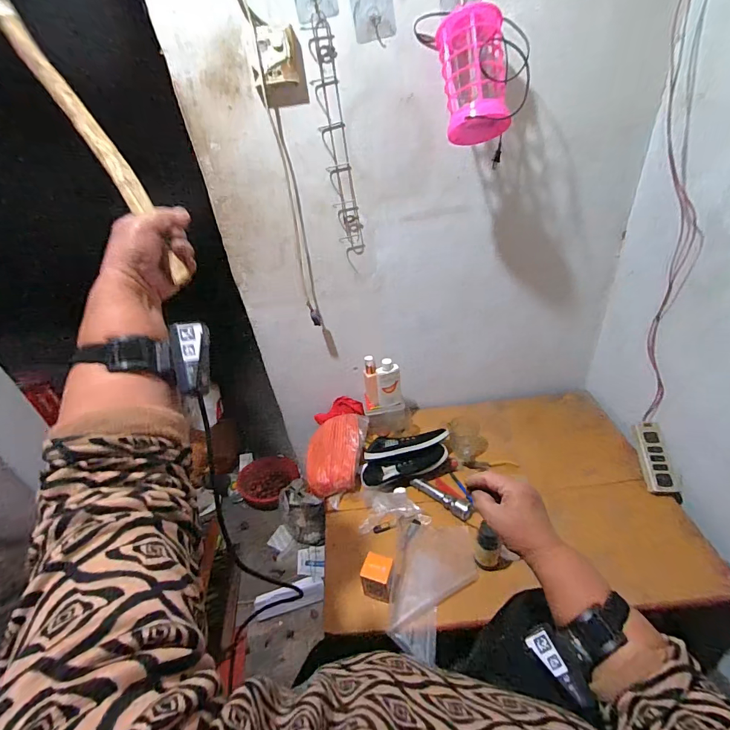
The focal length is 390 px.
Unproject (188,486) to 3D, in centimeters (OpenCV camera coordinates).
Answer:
(-15.5, 10.7, 34.3)

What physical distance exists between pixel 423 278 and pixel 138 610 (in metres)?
0.94

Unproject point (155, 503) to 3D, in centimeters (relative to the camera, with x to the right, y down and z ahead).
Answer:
(-15.5, 10.2, 28.8)

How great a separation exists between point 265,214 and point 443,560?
34.10 inches

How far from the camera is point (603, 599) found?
38.6cm

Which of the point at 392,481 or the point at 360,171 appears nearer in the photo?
the point at 360,171

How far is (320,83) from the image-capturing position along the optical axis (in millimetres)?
759

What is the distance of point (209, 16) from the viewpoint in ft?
2.25

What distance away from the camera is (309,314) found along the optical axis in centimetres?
101.4

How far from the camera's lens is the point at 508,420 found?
1.24m

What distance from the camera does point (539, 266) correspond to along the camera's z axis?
102.9 cm

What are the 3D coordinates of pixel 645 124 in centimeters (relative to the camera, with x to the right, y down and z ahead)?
(62.8, -53.8, 87.2)

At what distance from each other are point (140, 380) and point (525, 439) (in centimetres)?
113.8

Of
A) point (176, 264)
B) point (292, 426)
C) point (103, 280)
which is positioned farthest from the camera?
point (292, 426)

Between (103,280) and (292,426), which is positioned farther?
(292,426)

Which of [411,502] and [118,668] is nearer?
[118,668]

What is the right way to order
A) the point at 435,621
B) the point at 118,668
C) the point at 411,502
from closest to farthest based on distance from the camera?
the point at 118,668 → the point at 435,621 → the point at 411,502

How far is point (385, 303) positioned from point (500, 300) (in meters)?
0.32

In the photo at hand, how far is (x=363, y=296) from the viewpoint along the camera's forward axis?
40.83 inches

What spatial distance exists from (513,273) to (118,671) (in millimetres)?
1070

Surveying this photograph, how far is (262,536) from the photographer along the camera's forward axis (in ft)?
4.67

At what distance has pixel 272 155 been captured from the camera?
81.3 cm

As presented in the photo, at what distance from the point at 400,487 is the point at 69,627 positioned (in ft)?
2.86
